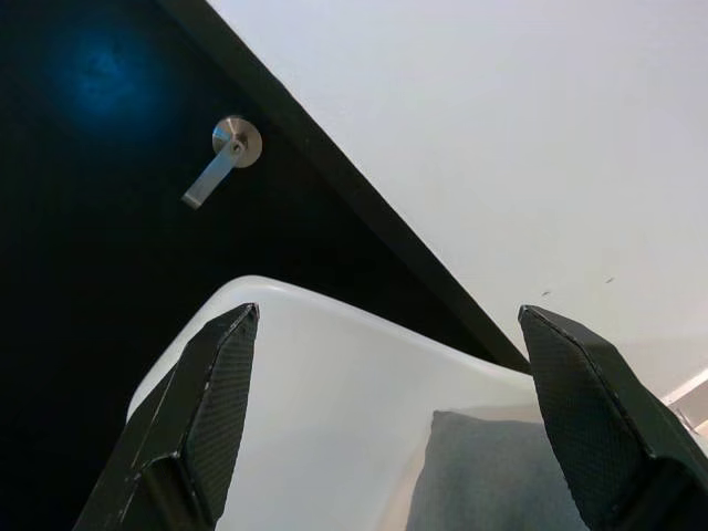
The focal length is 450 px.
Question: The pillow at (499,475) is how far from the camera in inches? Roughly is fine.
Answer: 18

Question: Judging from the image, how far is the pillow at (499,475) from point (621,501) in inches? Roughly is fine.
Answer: 18

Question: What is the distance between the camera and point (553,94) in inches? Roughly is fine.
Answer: 21

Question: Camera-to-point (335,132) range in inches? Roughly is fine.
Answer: 20

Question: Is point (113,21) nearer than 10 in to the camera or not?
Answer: no

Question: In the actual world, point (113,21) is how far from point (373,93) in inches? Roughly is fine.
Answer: 11

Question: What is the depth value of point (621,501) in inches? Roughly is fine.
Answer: 3

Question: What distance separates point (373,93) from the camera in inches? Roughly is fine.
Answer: 20

